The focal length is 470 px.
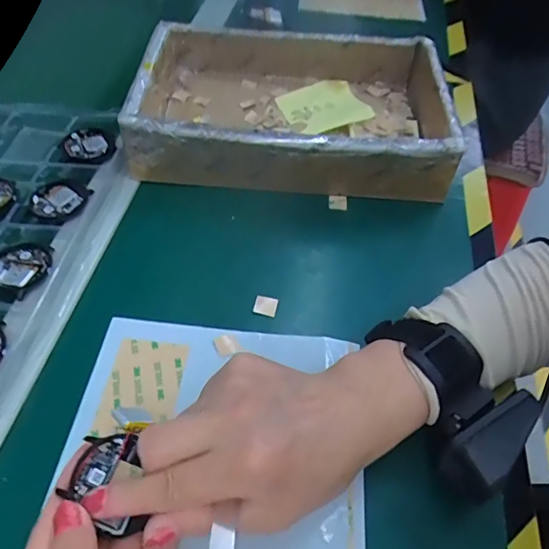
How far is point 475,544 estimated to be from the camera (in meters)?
0.251

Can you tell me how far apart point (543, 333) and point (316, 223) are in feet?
0.619

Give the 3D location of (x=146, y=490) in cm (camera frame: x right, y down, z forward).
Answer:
(-5.5, 9.4, 20.3)

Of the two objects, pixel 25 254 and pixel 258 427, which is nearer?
pixel 258 427

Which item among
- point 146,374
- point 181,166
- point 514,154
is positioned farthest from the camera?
point 514,154

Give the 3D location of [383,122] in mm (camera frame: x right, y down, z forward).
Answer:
(105, -147, 452)

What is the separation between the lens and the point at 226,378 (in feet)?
0.740

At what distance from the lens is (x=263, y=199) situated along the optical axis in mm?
397

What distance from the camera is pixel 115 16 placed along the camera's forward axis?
63.2 cm

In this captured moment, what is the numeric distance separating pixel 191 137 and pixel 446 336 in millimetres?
233

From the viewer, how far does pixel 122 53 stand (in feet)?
2.156

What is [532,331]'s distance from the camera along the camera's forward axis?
268 millimetres

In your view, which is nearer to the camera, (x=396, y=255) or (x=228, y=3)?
(x=396, y=255)

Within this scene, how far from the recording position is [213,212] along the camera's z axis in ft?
1.278

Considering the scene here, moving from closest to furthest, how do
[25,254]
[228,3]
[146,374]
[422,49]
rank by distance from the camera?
[146,374] < [25,254] < [422,49] < [228,3]

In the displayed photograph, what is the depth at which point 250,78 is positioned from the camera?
1.624ft

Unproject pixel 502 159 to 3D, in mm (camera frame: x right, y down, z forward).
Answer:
(467, -235, 961)

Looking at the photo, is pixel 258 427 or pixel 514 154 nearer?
pixel 258 427

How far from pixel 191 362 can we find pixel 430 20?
561 millimetres

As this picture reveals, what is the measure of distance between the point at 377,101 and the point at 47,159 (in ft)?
1.042

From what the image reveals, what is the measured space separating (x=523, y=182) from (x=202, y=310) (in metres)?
0.869

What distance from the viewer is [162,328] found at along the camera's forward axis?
1.045 ft

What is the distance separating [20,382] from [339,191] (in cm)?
27.6
